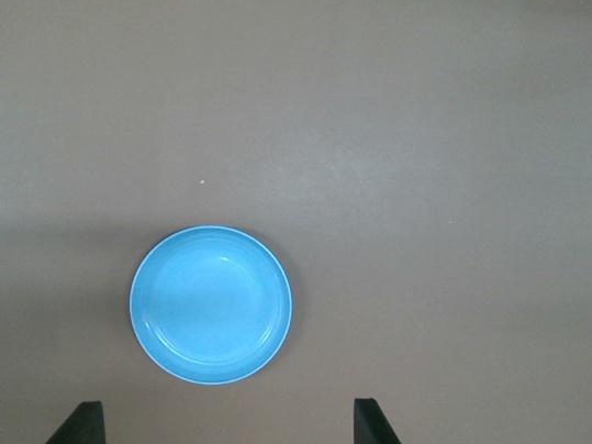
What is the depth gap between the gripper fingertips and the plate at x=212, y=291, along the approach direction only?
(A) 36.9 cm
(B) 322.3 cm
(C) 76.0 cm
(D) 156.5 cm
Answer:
A
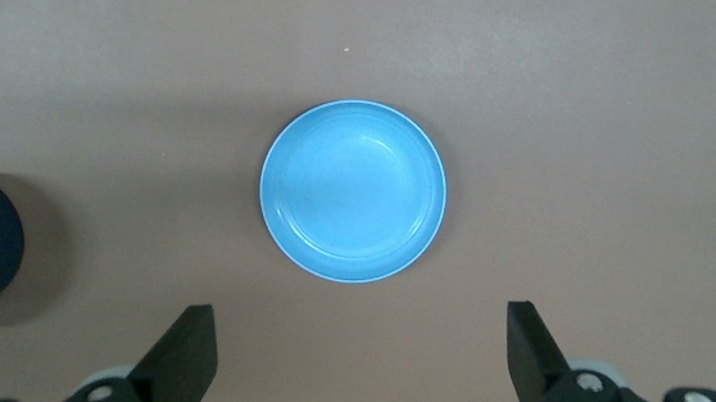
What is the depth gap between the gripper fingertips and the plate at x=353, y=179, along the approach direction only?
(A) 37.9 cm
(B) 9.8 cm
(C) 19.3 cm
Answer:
A
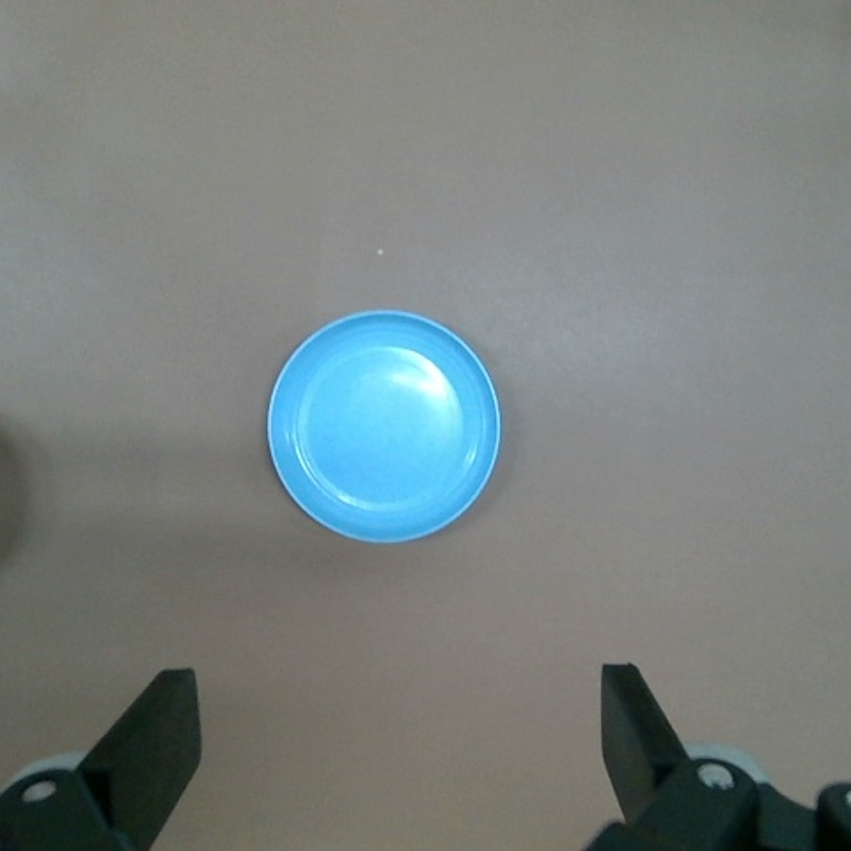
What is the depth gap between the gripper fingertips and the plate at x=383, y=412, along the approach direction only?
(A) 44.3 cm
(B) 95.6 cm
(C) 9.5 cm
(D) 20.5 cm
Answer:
A
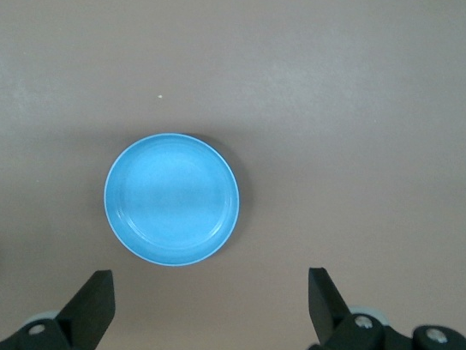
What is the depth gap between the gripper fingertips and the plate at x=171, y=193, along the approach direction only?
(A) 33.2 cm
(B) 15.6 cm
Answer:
A
